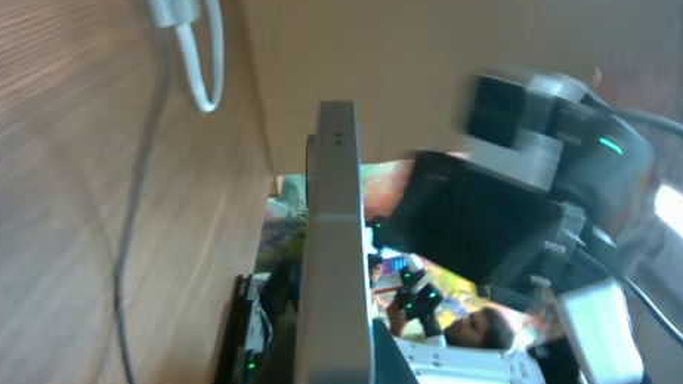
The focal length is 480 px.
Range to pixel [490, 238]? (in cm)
I'd estimate 29.2 cm.
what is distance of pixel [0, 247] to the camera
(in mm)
218 mm, roughly.
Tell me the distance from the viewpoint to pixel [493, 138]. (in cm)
I'd say 29.6 cm.
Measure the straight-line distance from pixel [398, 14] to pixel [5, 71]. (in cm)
Looks like 72.0 cm.
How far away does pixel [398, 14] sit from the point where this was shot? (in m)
The depth is 0.846 m.
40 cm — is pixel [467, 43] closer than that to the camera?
no
